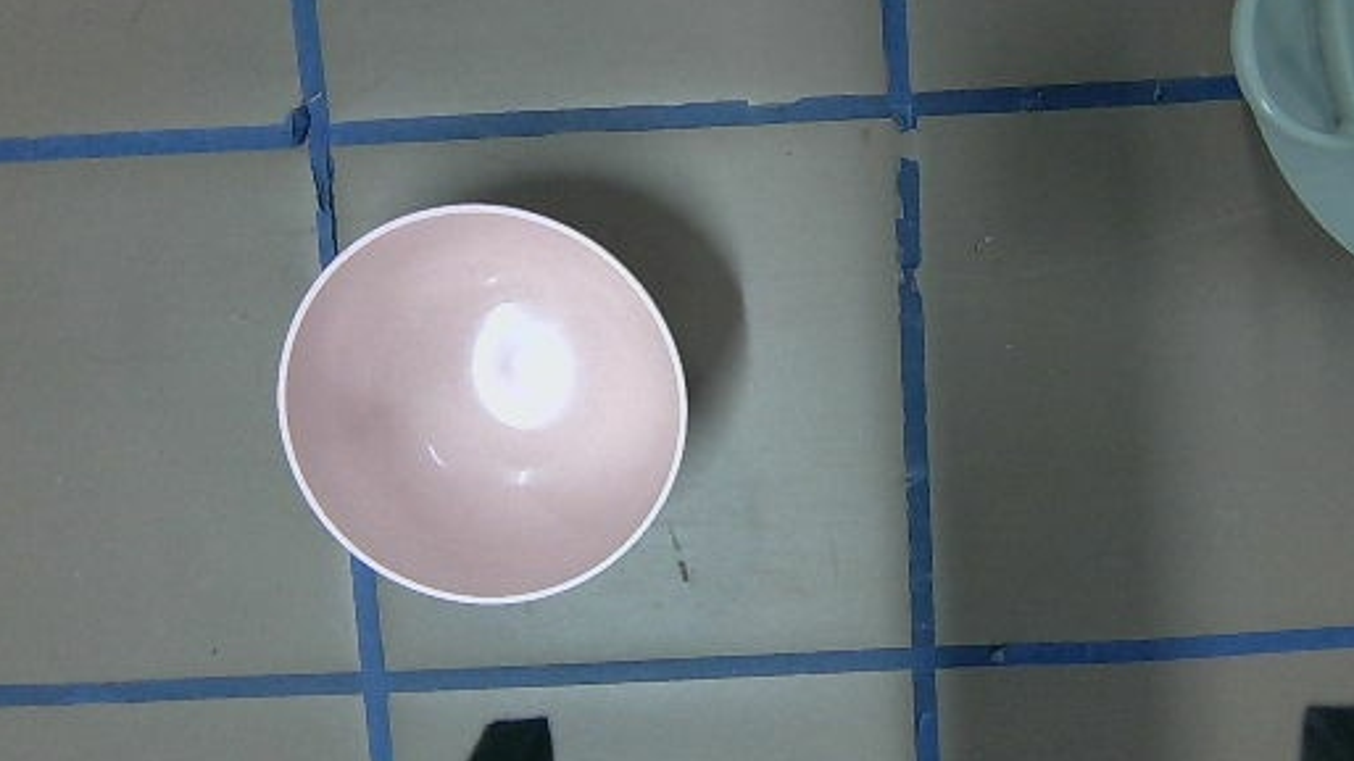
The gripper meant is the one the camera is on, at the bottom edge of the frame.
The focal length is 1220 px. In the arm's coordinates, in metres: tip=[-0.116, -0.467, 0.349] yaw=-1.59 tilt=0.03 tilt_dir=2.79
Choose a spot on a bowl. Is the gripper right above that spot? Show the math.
Bowl: at (486, 393)
Going straight down, the gripper lands at: (862, 333)
Offset right in the image ≈ -0.156 m
Offset up in the image ≈ -0.023 m
Image right, in the arm's axes = (cos(yaw), sin(yaw)) = (cos(-1.59), sin(-1.59)) = (-0.019, -1.000)
Image up, in the arm's axes = (-sin(yaw), cos(yaw)) = (1.000, -0.019)
Move = offset right * image right + offset up * image up = -0.156 * (-0.019, -1.000) + (-0.023) * (1.000, -0.019) = (-0.020, 0.156) m
New position = tip + move = (-0.116, -0.467) + (-0.020, 0.156) = (-0.136, -0.311) m
Distance to move = sqrt((-0.020)^2 + 0.156^2) = 0.157 m
Lined up (within 0.02 m)? 0.157 >= 0.02, so no
